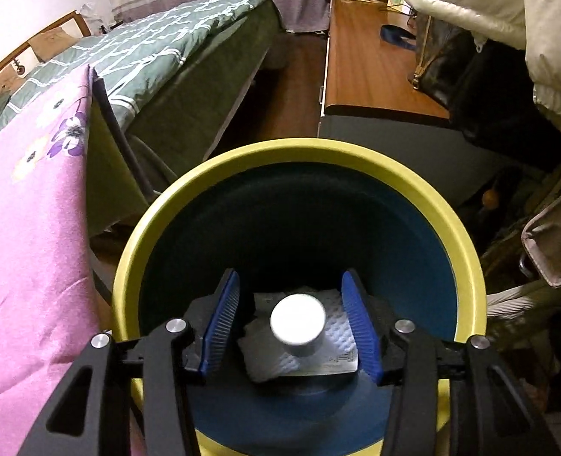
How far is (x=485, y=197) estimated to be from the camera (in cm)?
31.6

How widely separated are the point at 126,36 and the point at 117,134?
5.153ft

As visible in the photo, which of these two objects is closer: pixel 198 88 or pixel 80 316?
pixel 80 316

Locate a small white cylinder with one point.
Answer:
(297, 322)

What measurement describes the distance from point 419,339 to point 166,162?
2.435 feet

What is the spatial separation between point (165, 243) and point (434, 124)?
0.481m

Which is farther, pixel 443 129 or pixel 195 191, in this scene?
pixel 443 129

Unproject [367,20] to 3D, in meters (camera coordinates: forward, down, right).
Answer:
(0.770, -0.827, 0.344)

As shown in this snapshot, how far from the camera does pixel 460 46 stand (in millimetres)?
296

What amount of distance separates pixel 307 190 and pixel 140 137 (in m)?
0.555

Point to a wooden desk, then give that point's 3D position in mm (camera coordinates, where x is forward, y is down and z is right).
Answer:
[361,59], at (540, -420, 201)

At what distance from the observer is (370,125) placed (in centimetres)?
44.5

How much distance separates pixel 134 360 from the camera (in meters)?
0.065

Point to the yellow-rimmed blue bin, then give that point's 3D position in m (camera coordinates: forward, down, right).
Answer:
(296, 157), at (0.201, -0.055, 0.013)

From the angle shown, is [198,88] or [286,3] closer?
[198,88]

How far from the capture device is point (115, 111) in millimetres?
501

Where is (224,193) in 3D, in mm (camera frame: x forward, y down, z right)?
(208, -27, -45)

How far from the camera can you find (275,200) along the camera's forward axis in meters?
0.221

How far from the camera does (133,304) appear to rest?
14.6 centimetres

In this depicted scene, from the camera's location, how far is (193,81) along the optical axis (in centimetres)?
74.1
